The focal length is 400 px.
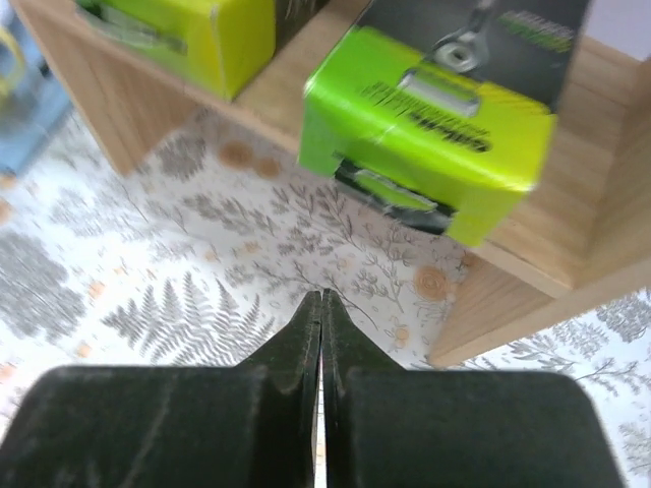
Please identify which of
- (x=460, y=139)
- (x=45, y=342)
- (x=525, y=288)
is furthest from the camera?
(x=45, y=342)

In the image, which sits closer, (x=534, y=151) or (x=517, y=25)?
(x=534, y=151)

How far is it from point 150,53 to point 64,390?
0.227 m

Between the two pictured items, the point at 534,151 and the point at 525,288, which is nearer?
the point at 534,151

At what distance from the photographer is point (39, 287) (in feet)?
1.225

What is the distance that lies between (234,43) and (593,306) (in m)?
0.217

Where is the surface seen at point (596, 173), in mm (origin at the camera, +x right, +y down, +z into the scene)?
(153, -43, 224)

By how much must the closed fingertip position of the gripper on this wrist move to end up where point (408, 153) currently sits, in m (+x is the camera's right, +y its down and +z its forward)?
(0.034, -0.056, 0.007)

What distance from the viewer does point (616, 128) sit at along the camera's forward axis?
24.1 cm

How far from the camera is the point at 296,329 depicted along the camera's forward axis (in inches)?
4.01

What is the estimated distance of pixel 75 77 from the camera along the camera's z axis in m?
0.318

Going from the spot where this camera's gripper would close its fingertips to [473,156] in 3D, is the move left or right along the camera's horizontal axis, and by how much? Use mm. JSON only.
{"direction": "right", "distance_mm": 58}

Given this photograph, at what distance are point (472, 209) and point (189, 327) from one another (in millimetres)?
295

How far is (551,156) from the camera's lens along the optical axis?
0.226m

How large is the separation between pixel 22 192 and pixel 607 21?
586 millimetres

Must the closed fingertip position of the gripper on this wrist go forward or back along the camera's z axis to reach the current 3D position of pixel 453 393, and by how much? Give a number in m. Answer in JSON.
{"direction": "back", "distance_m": 0.117}

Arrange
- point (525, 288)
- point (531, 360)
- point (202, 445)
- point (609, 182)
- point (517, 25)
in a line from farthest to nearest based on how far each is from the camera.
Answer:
point (531, 360)
point (525, 288)
point (609, 182)
point (517, 25)
point (202, 445)

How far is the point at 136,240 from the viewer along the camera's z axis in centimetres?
40.4

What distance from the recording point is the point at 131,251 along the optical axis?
0.398 metres

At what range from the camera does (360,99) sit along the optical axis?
0.159 m

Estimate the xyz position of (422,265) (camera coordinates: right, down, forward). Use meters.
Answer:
(0.104, 0.019, 0.429)

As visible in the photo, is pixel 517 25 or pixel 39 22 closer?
pixel 517 25

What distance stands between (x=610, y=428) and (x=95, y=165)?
592 millimetres

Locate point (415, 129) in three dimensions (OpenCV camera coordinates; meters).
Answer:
(0.035, -0.046, 0.156)

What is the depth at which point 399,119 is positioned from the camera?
0.157 metres

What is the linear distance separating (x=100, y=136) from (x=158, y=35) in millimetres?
223

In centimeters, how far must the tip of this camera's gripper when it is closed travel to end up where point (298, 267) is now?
26.3
